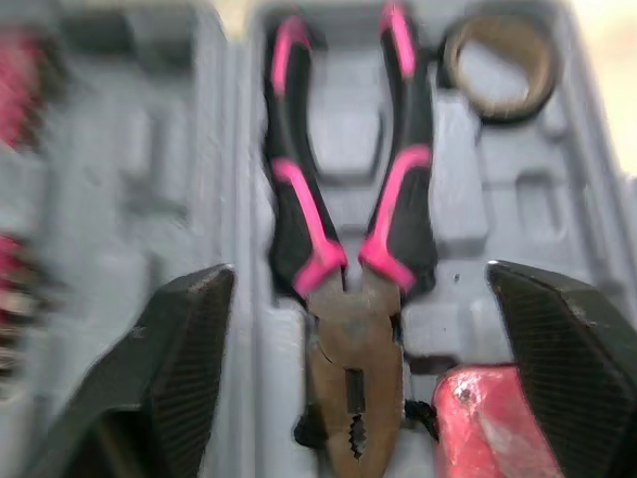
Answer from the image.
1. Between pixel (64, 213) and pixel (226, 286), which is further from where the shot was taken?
pixel (64, 213)
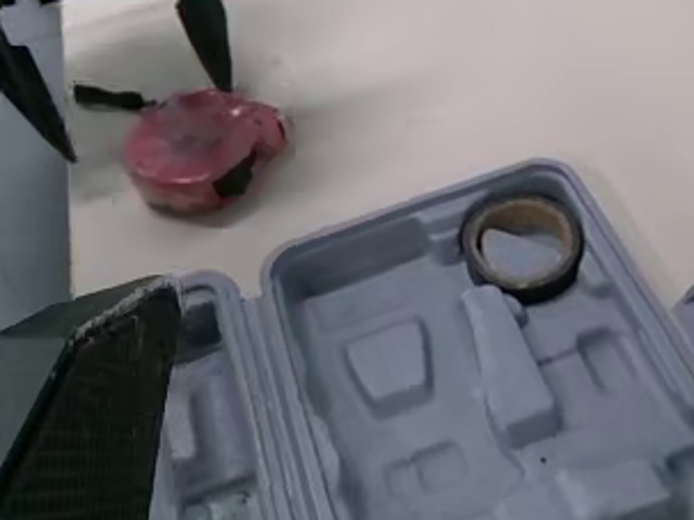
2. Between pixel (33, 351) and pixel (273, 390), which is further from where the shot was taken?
pixel (273, 390)
